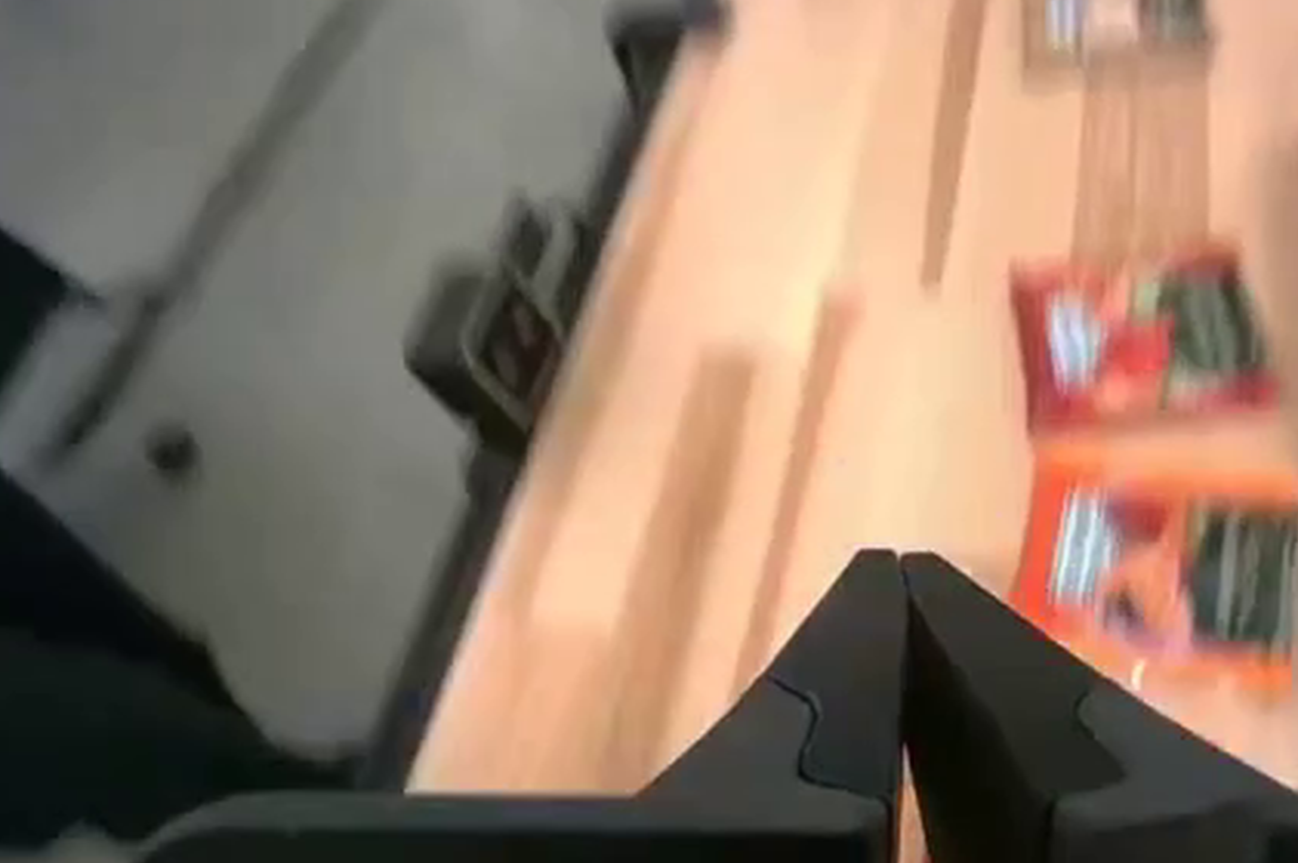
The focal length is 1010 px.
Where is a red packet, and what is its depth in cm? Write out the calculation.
Location: (1139, 334)
Endpoints: (1022, 352), (1257, 322)
Apparent size = √((1257 - 1022)² + (352 - 322)²) = 237 px
Actual size ≈ 7.5 cm
Depth = focal length × actual size / apparent size = 1010 × 7.5 / 237 = 32.0 cm
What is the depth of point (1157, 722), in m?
0.07
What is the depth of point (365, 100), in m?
2.07
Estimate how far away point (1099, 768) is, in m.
0.06
